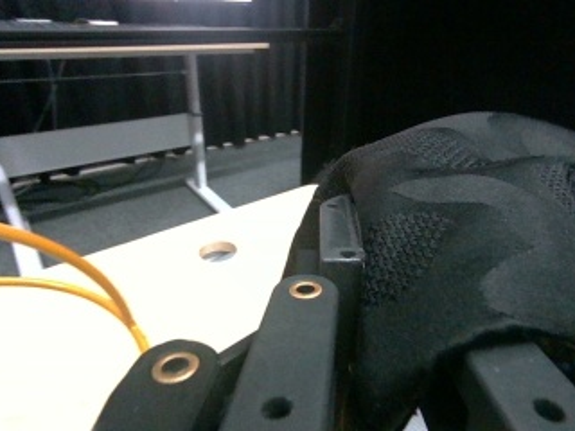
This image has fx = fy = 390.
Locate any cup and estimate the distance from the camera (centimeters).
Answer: I'd need a view that shows the cup, and this one doesn't.
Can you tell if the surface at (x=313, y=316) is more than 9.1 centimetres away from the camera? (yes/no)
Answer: no
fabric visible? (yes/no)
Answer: yes
